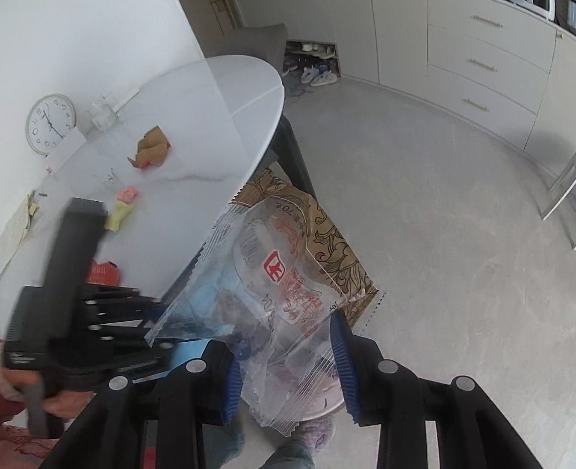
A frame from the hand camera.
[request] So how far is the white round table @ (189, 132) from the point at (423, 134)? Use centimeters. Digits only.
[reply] 142.7
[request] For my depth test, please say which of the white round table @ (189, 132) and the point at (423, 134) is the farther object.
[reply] point at (423, 134)
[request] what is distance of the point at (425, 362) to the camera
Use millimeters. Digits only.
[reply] 780
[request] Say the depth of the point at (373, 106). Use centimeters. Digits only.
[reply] 164.5
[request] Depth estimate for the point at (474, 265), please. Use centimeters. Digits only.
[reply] 91.6
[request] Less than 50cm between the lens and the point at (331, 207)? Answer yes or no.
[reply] no
